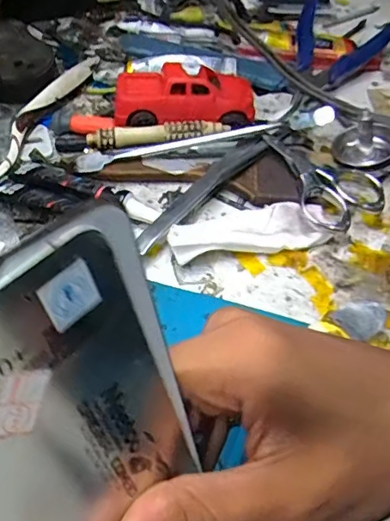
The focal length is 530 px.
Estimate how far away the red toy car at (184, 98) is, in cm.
36.1
